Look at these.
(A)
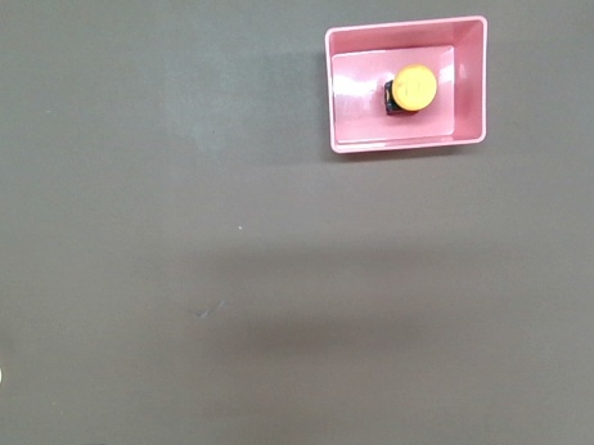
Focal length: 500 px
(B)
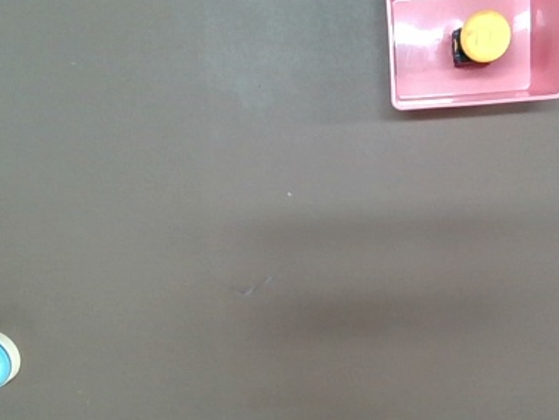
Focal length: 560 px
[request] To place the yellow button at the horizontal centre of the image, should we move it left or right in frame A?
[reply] Left
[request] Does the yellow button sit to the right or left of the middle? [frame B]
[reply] Right
